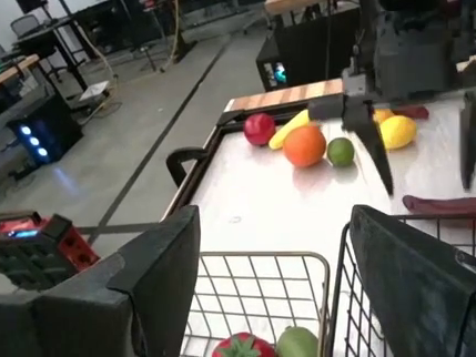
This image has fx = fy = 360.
the orange fruit at (303,146)_width (mm) = 74
camera depth of the yellow lemon at (397,129) (mm) = 595
